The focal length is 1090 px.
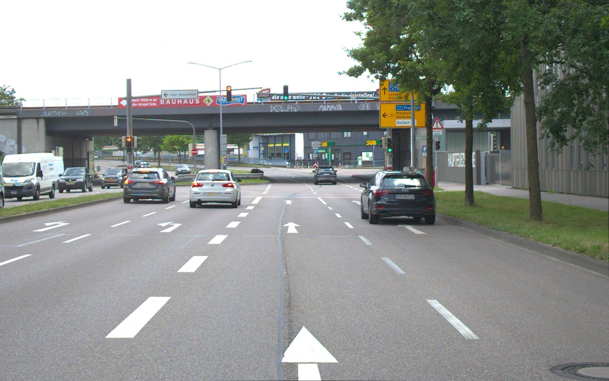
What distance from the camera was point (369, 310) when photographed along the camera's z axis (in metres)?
11.6

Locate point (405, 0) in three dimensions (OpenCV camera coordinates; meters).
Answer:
(2.48, -4.45, 26.16)

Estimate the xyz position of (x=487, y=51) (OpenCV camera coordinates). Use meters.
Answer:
(4.98, -3.62, 29.35)

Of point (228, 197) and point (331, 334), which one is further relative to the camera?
point (228, 197)

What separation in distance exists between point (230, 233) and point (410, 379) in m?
16.8

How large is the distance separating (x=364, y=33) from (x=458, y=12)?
18645mm

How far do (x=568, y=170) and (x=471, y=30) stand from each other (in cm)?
2343

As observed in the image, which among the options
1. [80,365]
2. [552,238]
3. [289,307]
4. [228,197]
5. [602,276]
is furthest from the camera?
[228,197]

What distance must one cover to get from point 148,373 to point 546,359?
320 centimetres

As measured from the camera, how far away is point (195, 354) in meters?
8.77

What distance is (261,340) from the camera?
957 centimetres

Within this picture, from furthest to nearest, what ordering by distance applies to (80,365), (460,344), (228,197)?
(228,197)
(460,344)
(80,365)

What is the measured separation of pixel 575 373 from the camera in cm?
820

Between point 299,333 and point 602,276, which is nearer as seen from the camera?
point 299,333

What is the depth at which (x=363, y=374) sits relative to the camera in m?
8.09

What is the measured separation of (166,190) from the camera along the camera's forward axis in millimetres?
43693

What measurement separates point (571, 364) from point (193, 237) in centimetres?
1517

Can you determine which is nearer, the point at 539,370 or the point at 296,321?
the point at 539,370

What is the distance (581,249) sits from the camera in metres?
17.9

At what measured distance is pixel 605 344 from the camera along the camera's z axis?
31.6 feet

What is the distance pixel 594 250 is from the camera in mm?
17429

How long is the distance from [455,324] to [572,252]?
314 inches

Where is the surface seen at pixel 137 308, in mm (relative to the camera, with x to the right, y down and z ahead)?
(-1766, 1294, 11632)
